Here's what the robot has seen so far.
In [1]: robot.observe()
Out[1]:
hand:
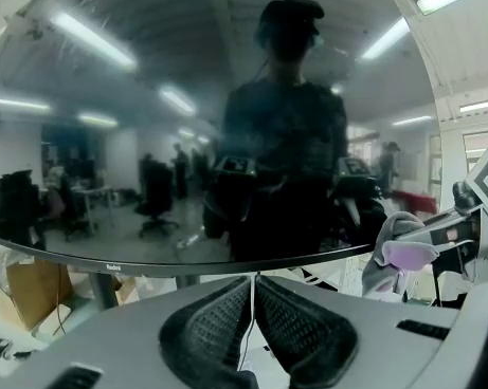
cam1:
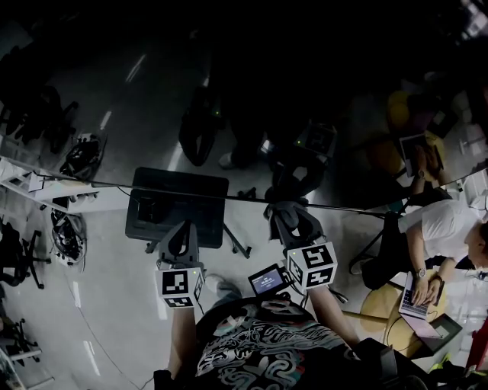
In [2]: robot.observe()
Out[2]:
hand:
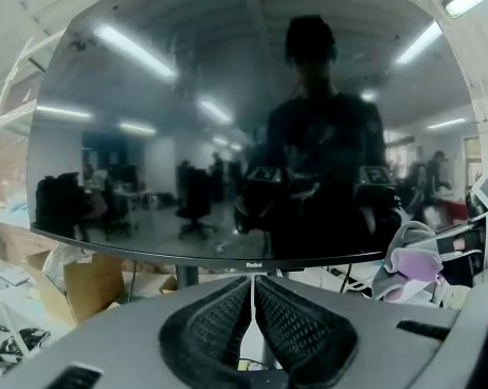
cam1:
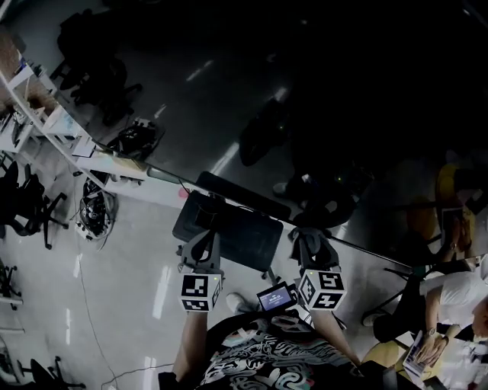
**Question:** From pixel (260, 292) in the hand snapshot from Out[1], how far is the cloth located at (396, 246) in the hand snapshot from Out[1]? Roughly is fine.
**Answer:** ~8 inches

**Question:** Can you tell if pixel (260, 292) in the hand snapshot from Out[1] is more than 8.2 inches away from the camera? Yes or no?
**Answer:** No

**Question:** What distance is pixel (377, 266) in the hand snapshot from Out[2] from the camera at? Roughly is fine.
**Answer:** Roughly 36 inches from the viewpoint.

